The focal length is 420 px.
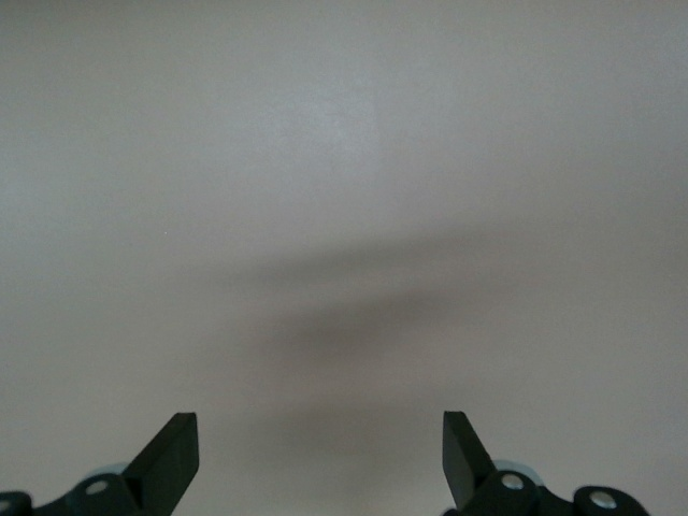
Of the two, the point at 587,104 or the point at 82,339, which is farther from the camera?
the point at 82,339

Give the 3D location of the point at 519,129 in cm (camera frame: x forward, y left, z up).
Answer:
(47.4, -19.7, 15.2)

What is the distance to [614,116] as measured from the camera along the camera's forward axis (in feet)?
1.547

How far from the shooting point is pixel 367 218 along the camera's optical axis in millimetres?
495

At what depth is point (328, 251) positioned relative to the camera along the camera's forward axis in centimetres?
50.3

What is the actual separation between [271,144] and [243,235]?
11.2 centimetres

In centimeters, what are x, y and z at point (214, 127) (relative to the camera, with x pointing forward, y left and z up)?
(47.3, 15.2, 15.4)

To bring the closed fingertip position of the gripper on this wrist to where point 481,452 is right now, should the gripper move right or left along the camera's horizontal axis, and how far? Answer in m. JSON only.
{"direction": "right", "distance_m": 0.049}

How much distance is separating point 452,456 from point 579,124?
0.465m

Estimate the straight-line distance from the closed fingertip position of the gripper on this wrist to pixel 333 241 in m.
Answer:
0.348

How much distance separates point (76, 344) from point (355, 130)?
440mm

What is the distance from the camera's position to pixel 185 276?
0.510 meters

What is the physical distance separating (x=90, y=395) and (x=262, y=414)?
227mm

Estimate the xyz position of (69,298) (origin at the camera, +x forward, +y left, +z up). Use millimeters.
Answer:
(515, 347, -44)

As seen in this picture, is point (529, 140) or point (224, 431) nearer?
point (529, 140)

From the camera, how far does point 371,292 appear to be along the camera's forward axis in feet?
1.686

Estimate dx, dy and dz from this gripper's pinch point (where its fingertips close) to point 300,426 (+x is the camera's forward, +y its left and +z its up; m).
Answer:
(0.388, 0.052, -0.155)

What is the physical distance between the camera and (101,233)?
498 millimetres

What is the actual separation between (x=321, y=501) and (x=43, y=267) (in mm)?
475

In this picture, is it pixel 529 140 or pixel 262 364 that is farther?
pixel 262 364

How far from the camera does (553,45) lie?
0.456 meters

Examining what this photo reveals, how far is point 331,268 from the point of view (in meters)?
0.508

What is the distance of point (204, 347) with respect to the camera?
529 mm

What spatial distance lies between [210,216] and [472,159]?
31.5cm

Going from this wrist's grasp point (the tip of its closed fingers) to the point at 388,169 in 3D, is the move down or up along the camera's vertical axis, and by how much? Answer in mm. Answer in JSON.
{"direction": "up", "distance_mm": 171}
